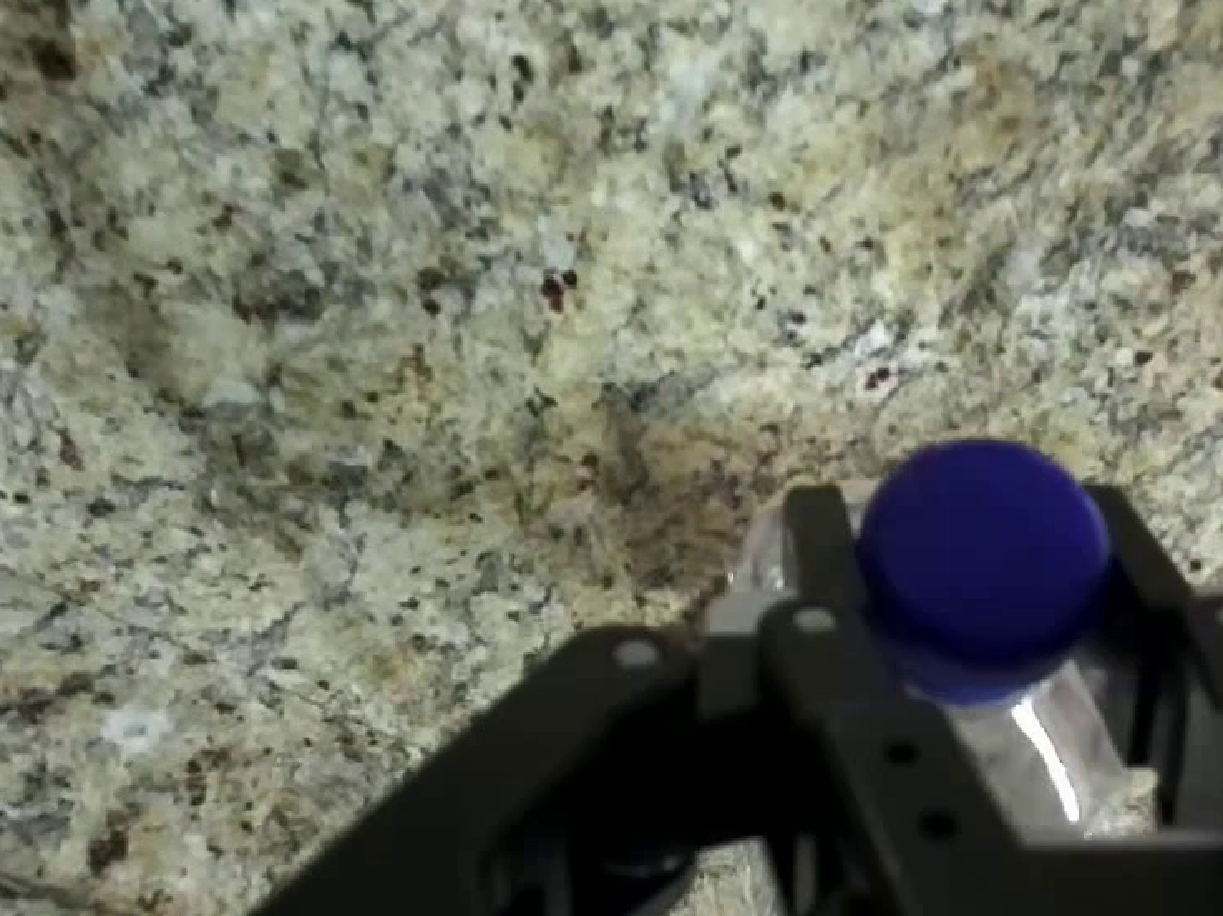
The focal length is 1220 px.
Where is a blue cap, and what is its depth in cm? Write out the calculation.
Location: (983, 546)
Edge pixels: (907, 458), (1054, 668)
Apparent span = sqrt((1054 - 907)^2 + (668 - 458)^2) = 256 px
Actual span ≈ 2.9 cm
Depth = focal length * actual span / apparent span = 1220 * 2.9 / 256 = 13.8 cm
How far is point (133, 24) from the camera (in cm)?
23.6
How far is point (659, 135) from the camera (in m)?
0.250
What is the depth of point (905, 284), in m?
0.269
